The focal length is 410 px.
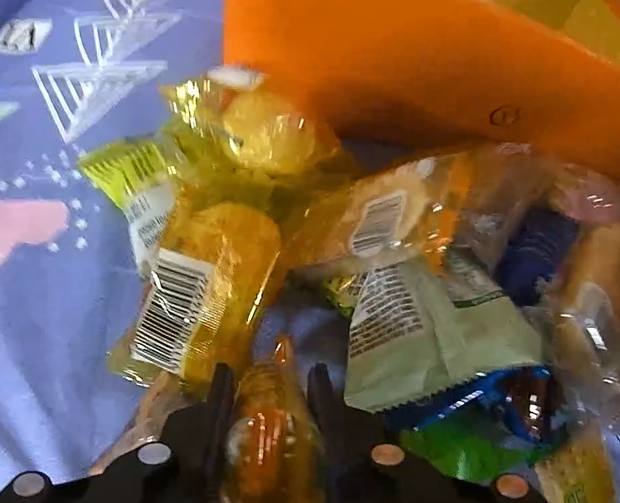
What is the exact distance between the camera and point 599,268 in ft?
0.441

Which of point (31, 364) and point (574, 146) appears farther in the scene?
point (574, 146)

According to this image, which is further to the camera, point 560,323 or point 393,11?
point 393,11

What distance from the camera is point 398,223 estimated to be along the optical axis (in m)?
0.139

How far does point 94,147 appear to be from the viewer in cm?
21.8

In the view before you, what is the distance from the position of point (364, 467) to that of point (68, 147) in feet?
0.782

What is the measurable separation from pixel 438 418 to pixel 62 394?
16.9 centimetres

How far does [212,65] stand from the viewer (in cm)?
25.9

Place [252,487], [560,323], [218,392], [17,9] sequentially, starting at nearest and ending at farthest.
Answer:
[252,487] < [218,392] < [560,323] < [17,9]

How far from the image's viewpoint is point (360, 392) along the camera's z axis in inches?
5.59

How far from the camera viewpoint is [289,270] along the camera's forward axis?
0.181 metres

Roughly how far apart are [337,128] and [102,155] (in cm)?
13.6

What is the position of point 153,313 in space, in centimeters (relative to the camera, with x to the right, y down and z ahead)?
(-6.0, 2.4, 14.9)

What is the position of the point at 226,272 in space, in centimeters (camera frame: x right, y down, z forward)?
(-3.1, 0.8, 15.1)

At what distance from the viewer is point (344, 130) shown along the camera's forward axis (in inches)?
9.49

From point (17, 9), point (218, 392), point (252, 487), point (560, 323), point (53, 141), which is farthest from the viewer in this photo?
point (17, 9)

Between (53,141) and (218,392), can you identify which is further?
(53,141)

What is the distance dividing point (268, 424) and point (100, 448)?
4.90 inches

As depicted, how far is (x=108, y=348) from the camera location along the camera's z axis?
17.4 cm

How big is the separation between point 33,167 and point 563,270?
28.7 cm

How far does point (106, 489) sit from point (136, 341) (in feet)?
0.319

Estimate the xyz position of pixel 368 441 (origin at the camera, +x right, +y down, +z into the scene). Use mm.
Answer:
(13, 39, 79)

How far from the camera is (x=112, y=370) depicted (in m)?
0.168
